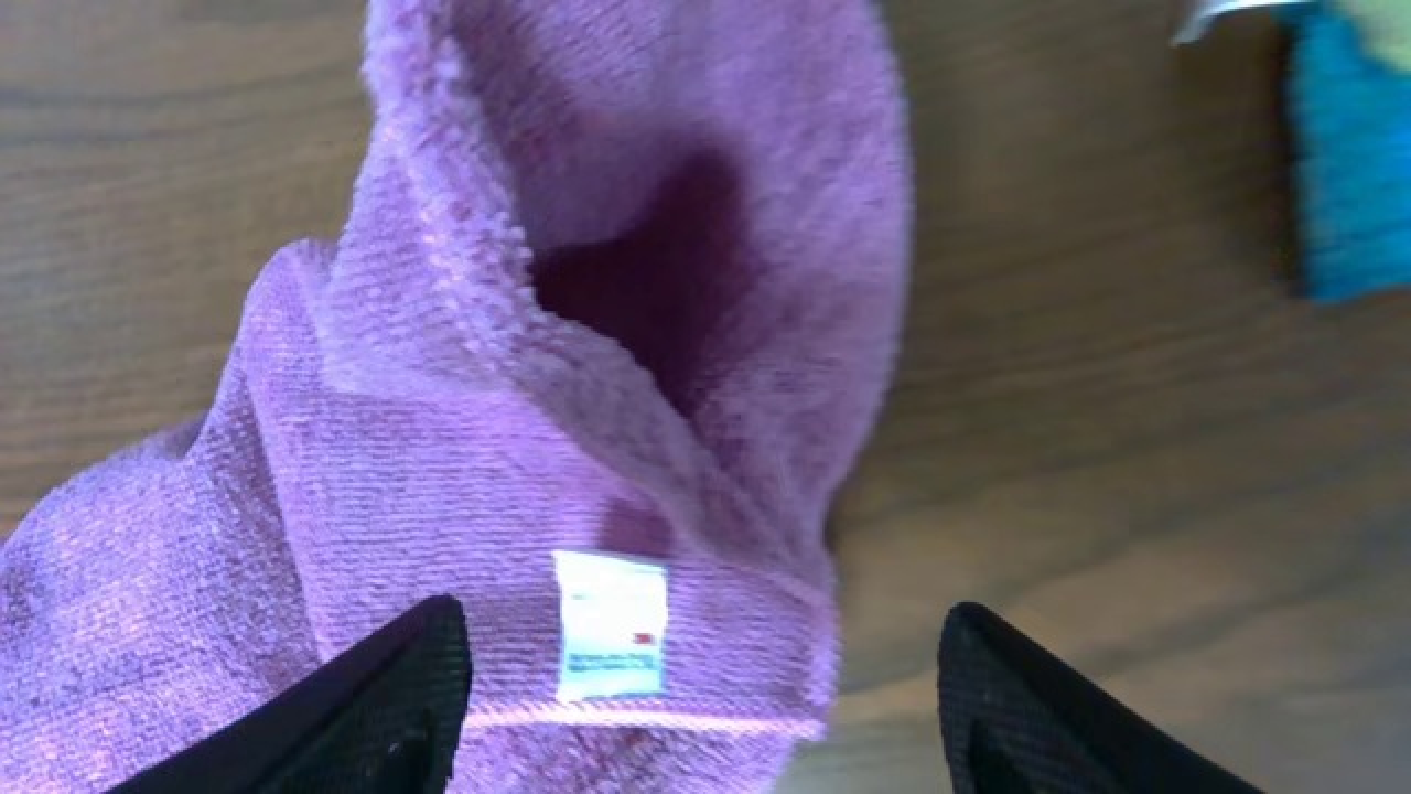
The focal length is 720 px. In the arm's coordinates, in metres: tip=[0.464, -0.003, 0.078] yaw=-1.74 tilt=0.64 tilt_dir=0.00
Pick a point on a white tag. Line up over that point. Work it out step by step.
White tag: pixel (609, 585)
Spot straight below the gripper: (730, 617)
Gap right in the picture ≈ -0.024 m
Gap up in the picture ≈ 0.006 m
Picture right, in the arm's axes = (cos(yaw), sin(yaw)) = (cos(-1.74), sin(-1.74)) = (-0.168, -0.986)
Picture up, in the arm's axes = (-sin(yaw), cos(yaw)) = (0.986, -0.168)
Move = gap right × picture right + gap up × picture up = -0.024 × (-0.168, -0.986) + 0.006 × (0.986, -0.168) = (0.010, 0.023) m
Target = tip + move = (0.464, -0.003) + (0.010, 0.023) = (0.474, 0.020) m
Length of the move = √(0.010² + 0.023²) = 0.025 m
Already lined up (within 0.02 m)? 0.025 ≥ 0.02, so no
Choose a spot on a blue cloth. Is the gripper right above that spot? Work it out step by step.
Blue cloth: pixel (1350, 95)
Spot straight below the gripper: (730, 617)
Gap right in the picture ≈ 0.143 m
Gap up in the picture ≈ 0.116 m
Picture right, in the arm's axes = (cos(yaw), sin(yaw)) = (cos(-1.74), sin(-1.74)) = (-0.168, -0.986)
Picture up, in the arm's axes = (-sin(yaw), cos(yaw)) = (0.986, -0.168)
Move = gap right × picture right + gap up × picture up = 0.143 × (-0.168, -0.986) + 0.116 × (0.986, -0.168) = (0.090, -0.160) m
Target = tip + move = (0.464, -0.003) + (0.090, -0.160) = (0.554, -0.163) m
Length of the move = √(0.090² + (-0.160)²) = 0.184 m
Lined up (within 0.02 m)? 0.184 ≥ 0.02, so no
